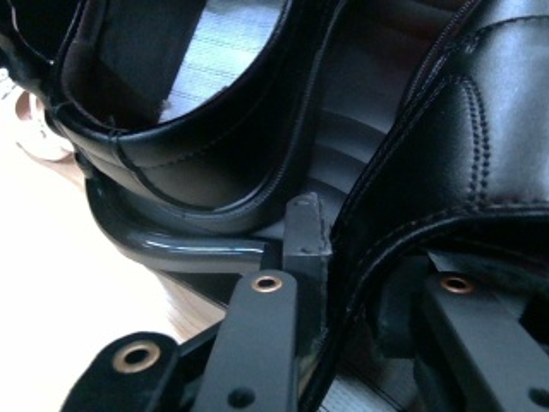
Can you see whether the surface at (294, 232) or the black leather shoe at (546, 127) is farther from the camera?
surface at (294, 232)
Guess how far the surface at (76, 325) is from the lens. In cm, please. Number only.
28.0
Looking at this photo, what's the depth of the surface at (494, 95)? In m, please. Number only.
0.078
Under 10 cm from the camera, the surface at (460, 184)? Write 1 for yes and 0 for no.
1
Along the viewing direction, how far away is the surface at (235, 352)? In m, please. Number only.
0.058
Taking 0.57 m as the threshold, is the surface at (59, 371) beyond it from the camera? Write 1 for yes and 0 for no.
0
